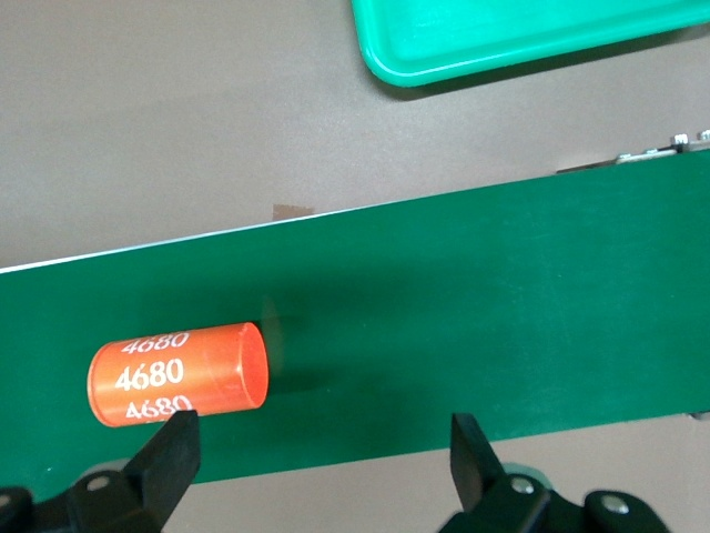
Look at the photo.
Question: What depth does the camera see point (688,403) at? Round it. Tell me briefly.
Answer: Depth: 25 centimeters.

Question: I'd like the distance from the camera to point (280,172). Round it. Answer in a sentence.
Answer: Point (280,172) sits about 30 centimeters away.

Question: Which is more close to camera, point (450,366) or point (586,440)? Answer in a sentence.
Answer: The nearer one is point (450,366).

